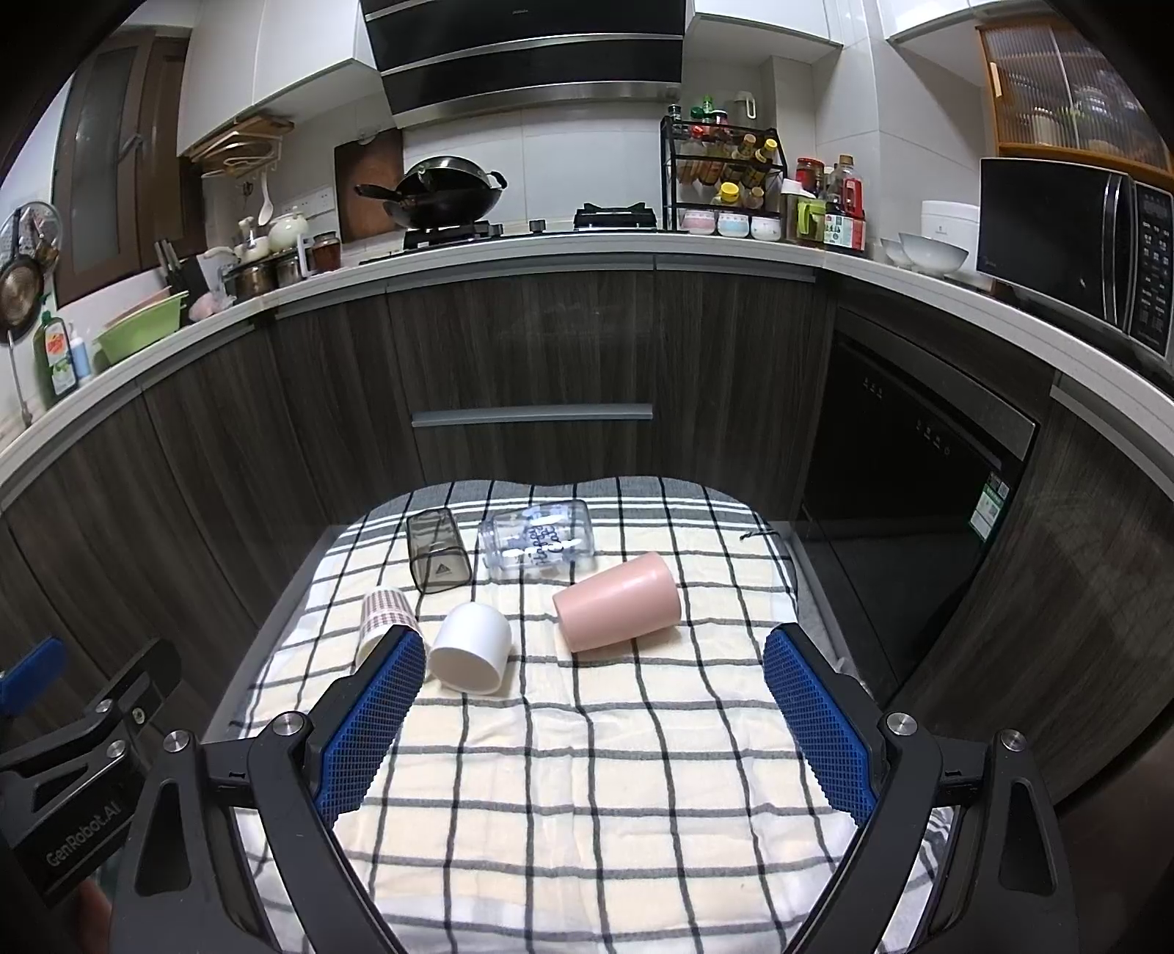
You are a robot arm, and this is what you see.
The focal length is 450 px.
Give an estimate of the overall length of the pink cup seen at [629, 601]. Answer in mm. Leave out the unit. 106
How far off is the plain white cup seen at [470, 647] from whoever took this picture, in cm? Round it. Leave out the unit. 34
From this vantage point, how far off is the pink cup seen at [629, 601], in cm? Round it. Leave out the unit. 39
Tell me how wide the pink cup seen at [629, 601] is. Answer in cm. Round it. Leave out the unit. 7
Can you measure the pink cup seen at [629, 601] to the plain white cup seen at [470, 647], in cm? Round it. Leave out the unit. 14
